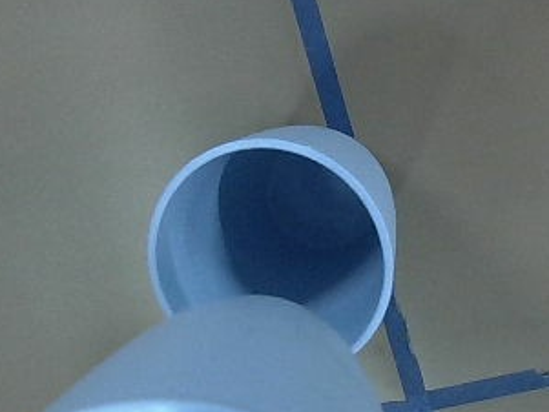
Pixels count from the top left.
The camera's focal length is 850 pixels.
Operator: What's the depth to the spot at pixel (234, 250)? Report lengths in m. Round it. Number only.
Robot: 0.33
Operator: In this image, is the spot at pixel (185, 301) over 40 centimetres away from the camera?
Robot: No.
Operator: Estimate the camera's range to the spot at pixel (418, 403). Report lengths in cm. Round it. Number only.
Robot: 37
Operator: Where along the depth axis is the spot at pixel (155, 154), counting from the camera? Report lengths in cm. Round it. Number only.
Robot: 37
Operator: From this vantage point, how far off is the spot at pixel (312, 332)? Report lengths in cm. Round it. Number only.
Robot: 22
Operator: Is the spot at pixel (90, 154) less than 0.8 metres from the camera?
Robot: Yes.
